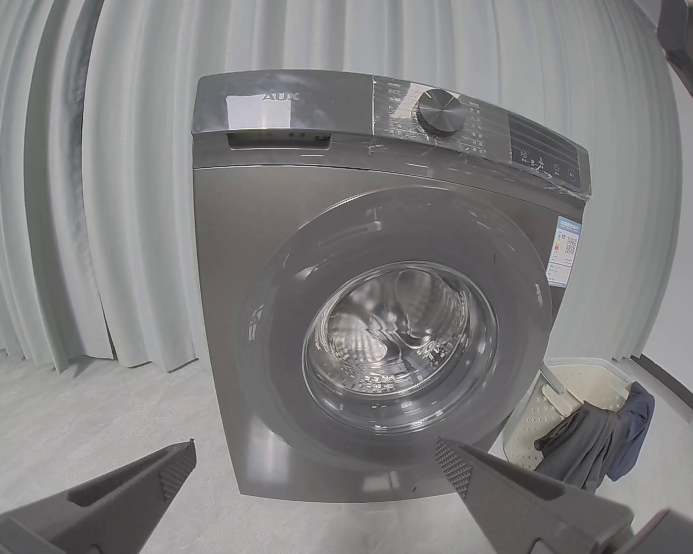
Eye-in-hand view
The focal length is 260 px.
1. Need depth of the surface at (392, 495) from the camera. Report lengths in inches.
19.3 inches
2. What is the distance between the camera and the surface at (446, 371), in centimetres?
46.0 centimetres
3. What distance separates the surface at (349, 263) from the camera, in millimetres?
310 millimetres
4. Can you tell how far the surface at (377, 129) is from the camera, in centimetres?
27.8 centimetres
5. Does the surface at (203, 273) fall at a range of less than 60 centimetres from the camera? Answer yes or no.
Yes
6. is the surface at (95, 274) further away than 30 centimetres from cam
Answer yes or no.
Yes
